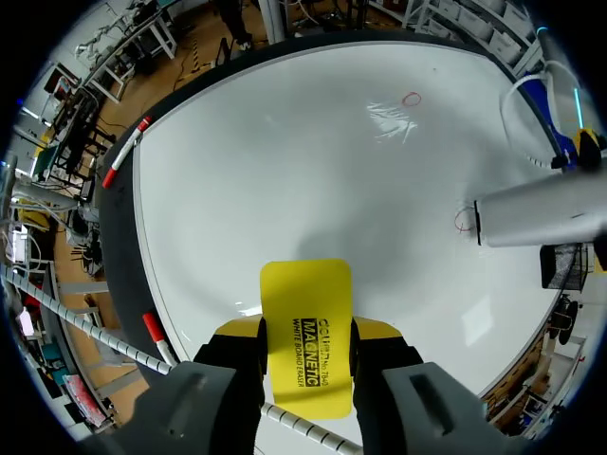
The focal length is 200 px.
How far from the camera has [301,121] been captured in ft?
0.622

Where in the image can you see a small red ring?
(461,220)

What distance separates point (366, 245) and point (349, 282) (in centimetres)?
8.0

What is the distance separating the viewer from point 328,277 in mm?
97

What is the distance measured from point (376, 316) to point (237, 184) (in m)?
0.180

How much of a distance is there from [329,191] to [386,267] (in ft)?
0.281

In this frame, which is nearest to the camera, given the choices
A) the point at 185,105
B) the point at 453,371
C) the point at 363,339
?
the point at 363,339

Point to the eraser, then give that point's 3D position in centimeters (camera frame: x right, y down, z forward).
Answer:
(305,327), at (-0.1, 4.7, 9.2)

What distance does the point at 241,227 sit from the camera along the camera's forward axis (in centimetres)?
17.8

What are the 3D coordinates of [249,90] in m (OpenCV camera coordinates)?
(-0.075, -0.182, 0.202)

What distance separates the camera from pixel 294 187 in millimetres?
180

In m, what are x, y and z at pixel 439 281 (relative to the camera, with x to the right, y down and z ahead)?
(0.127, 0.048, 0.160)

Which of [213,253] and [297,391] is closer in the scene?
[297,391]

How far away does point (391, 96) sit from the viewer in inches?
7.45

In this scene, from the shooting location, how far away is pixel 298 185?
7.08 inches

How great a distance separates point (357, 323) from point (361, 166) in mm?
142

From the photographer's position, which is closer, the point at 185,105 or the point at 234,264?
the point at 234,264

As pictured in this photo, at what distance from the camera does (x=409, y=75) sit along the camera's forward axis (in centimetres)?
19.4

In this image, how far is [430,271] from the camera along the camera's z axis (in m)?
0.162
